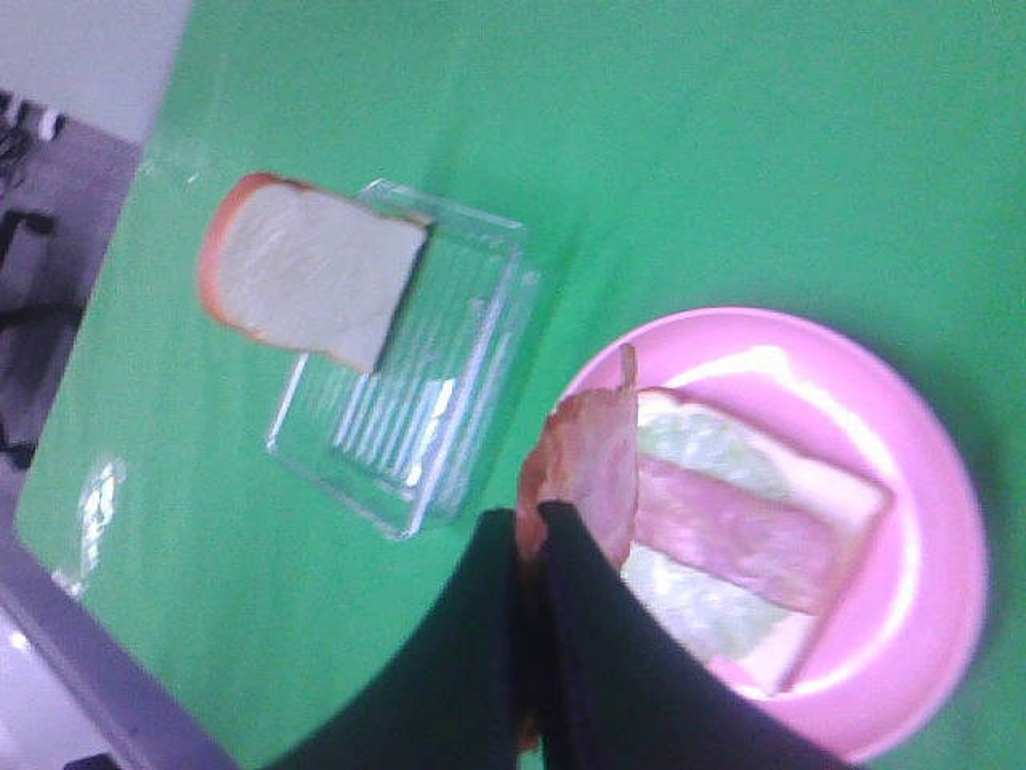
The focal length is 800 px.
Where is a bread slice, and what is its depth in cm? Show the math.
Pixel: (305, 268)
Opposite edges: (205, 236), (398, 301)
Apparent size = √((398 - 205)² + (301 - 236)²) = 204 px
Actual size ≈ 13.0 cm
Depth = focal length × actual size / apparent size = 800 × 13.0 / 204 = 51.0 cm
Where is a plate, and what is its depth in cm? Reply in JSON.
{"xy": [892, 653], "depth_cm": 35.0}
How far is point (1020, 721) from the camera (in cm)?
33.0
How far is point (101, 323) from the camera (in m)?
0.71
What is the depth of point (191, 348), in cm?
64.6
